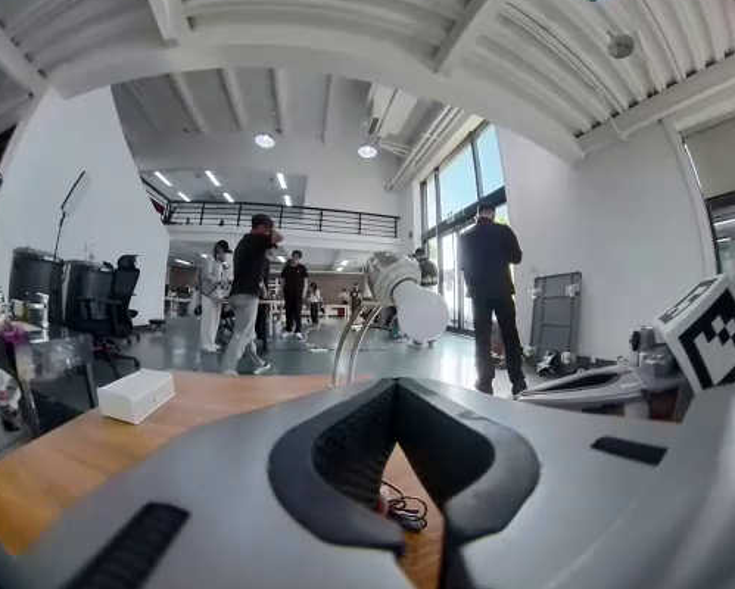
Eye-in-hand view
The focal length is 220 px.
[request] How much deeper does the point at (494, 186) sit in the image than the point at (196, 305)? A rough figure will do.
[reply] About 72 cm.
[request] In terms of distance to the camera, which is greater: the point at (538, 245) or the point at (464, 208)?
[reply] The point at (464, 208).
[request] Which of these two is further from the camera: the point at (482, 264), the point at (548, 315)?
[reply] The point at (548, 315).
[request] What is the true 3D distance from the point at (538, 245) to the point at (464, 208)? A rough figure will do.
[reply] About 231 cm.
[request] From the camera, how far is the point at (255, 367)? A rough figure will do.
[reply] About 237 cm.
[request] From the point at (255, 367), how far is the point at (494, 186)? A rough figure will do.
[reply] About 476 cm.
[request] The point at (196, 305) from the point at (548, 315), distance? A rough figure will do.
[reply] About 458 cm.
